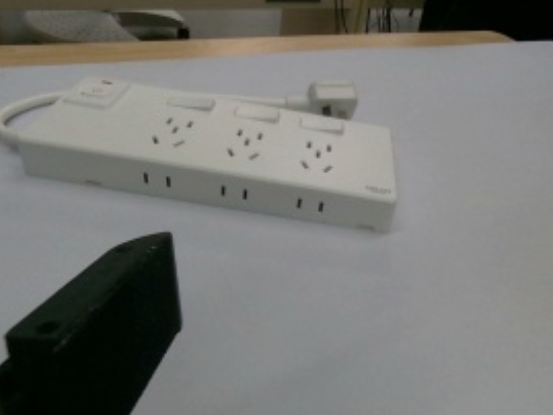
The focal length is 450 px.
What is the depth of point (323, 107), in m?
0.33
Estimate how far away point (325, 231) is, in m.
0.26
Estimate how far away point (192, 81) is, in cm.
37.4
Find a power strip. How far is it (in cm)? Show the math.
Pixel: (206, 148)
Opposite edges: (34, 121), (393, 179)
Span in the image = √((393 - 34)² + (179 - 121)²) = 364 px
Real span ≈ 21.0 cm
Distance = focal length · real span / span in the image = 450 · 21.0 / 364 = 26.0 cm
